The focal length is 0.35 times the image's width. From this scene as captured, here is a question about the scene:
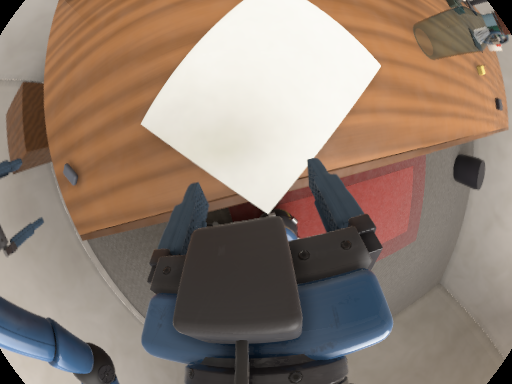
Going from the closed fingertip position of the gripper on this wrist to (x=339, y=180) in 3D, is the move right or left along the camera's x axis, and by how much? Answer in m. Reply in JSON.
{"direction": "right", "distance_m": 0.057}

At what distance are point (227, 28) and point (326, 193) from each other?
0.238m

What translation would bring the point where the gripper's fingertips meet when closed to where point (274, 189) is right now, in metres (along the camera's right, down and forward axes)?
(0.026, 0.004, 0.081)

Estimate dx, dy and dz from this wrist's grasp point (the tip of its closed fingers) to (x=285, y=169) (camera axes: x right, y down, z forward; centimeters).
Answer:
(3.9, -2.2, 7.4)

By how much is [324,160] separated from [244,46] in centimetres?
18.7

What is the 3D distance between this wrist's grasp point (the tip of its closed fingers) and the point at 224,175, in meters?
0.083

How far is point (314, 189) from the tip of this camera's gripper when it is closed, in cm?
5.2

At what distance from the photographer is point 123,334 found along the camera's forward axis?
1.015 m

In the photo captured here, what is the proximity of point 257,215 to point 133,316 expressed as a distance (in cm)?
176.3

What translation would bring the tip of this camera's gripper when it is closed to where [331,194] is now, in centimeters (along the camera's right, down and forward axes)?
(4.7, 0.9, -5.4)

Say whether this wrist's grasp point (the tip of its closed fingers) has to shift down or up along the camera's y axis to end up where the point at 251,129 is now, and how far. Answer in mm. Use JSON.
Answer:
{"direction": "up", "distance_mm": 69}

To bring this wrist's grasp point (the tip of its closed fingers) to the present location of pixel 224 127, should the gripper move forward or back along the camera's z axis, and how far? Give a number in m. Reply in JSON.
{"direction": "forward", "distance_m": 0.053}

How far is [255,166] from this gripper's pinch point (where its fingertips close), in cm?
7.5

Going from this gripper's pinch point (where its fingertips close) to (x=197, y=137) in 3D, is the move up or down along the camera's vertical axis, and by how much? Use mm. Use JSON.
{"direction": "up", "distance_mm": 61}

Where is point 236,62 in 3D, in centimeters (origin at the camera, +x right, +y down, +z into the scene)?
(-2.4, -16.2, 18.5)

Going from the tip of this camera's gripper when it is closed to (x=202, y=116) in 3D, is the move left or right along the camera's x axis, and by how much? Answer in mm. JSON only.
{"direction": "left", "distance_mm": 65}

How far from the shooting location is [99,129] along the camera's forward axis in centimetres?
19.5

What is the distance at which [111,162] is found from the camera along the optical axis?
8.40 inches

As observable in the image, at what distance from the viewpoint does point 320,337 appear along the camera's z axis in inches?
1.53

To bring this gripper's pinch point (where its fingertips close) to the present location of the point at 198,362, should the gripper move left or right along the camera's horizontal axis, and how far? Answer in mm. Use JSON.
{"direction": "left", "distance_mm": 18}
